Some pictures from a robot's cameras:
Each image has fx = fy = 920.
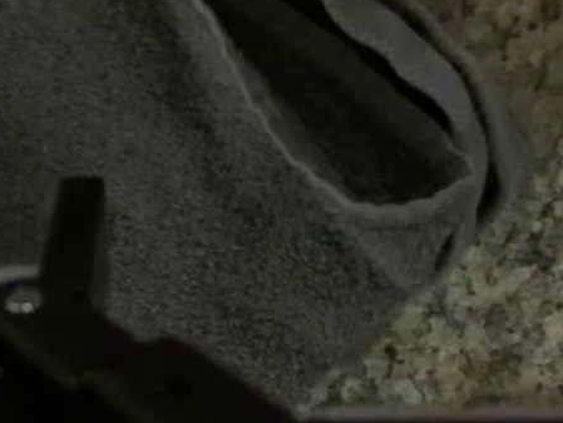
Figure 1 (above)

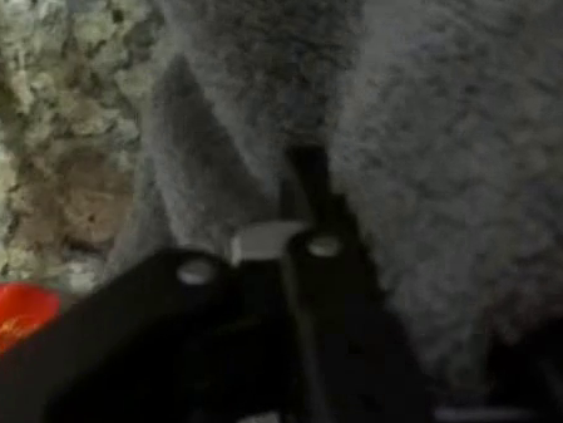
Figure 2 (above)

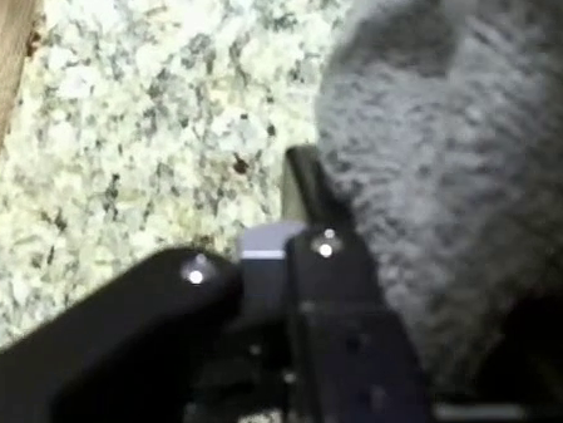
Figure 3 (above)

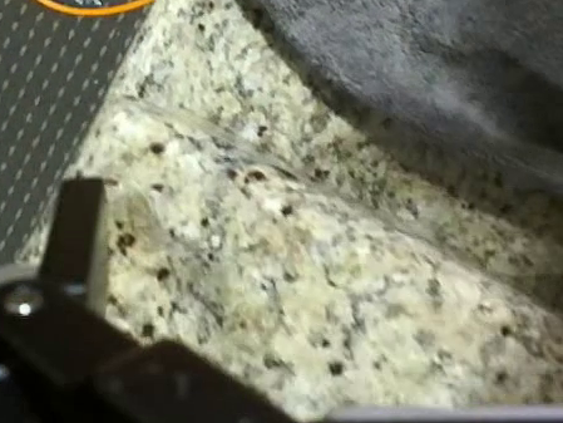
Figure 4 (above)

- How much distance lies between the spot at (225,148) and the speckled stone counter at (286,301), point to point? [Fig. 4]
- approx 0.067 meters
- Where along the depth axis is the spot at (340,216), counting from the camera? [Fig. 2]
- Estimated at 0.142 meters.
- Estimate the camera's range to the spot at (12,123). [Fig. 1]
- 0.249 meters from the camera.
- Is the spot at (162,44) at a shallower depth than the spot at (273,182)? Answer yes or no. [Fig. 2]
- No.
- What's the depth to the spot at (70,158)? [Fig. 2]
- Looks like 0.308 meters.
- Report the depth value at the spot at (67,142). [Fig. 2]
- 0.305 meters from the camera.
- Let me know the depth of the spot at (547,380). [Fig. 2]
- About 0.099 meters from the camera.
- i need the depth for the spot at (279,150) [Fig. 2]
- The spot at (279,150) sits about 0.175 meters away.
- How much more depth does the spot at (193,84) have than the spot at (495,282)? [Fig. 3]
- I'd say 0.195 meters.
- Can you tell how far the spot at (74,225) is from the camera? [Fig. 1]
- I'd estimate 0.136 meters.
